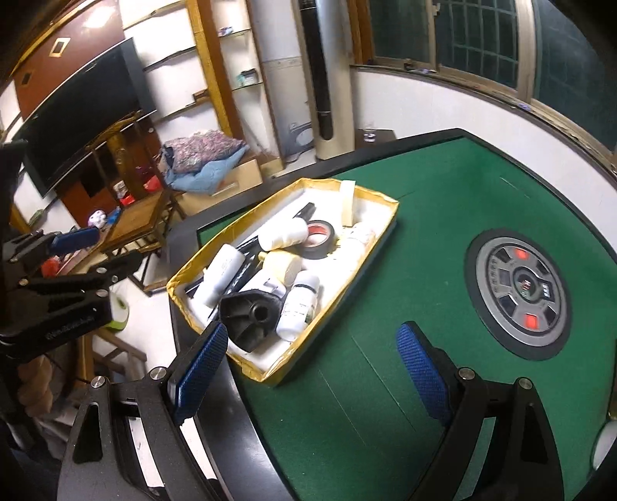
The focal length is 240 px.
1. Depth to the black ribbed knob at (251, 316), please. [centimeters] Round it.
19 centimeters
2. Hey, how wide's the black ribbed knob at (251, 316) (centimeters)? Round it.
5 centimeters
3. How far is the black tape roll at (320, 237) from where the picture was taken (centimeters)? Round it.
27 centimeters
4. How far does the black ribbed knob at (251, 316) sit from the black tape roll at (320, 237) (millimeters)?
122 millimeters
